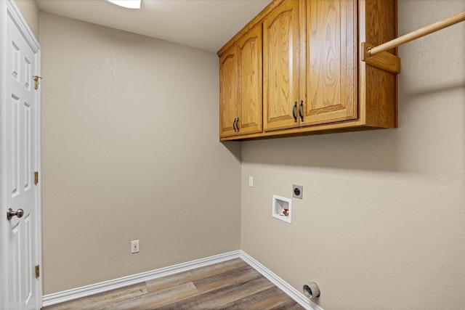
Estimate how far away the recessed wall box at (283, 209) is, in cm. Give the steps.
Endpoints: (273, 195), (290, 223)
True size ≈ 31.6 cm
Apparent size = √((290 − 273)² + (223 − 195)²) = 33 px
Focal length ≈ 230 px
Depth = focal length × true size / apparent size = 230 × 31.6 / 33 = 220.2 cm
